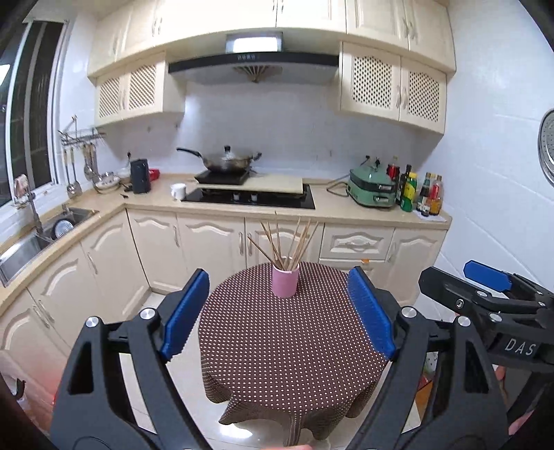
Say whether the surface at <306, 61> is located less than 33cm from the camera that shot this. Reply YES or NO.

NO

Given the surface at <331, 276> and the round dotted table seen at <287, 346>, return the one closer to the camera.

round dotted table seen at <287, 346>

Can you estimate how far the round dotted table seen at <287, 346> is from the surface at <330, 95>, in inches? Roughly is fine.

57

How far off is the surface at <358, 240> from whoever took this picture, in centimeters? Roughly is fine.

106

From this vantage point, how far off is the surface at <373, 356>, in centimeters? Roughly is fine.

42

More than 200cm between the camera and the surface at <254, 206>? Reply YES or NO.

NO

